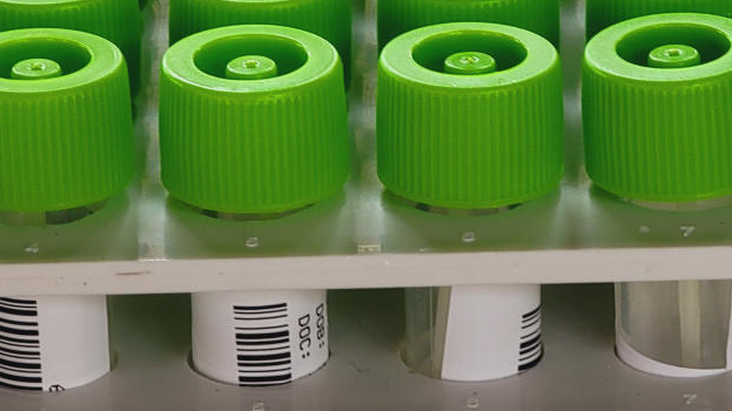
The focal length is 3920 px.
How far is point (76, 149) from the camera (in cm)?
35.8
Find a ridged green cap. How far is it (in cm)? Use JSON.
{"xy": [677, 107], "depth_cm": 35.6}
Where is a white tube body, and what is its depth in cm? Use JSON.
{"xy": [260, 336], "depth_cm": 36.6}
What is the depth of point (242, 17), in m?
0.373
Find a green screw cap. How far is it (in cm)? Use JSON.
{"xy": [253, 119], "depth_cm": 35.6}
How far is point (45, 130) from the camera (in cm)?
35.6
